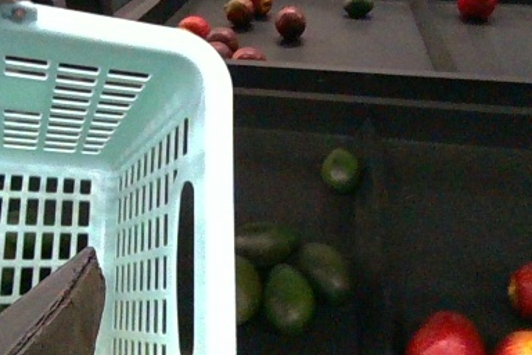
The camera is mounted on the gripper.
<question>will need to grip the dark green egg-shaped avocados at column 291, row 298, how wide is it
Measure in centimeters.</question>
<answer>About 6.8 centimeters.</answer>
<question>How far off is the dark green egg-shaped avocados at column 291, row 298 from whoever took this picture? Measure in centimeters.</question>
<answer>Maybe 62.8 centimeters.</answer>
